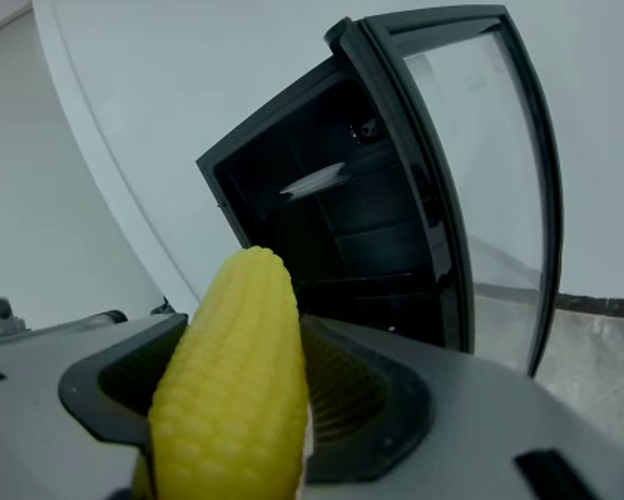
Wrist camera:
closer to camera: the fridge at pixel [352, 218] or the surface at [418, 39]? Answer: the surface at [418, 39]
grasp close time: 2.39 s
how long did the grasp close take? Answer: The grasp close took 2.39 s.
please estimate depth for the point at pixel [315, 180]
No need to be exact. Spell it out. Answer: twenty inches
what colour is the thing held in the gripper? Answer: It's yellow.
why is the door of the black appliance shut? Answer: It isn't, the door is open.
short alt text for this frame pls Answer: Gripper holding corn near open black appliance
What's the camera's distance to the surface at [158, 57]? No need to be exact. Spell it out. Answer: twenty-two inches
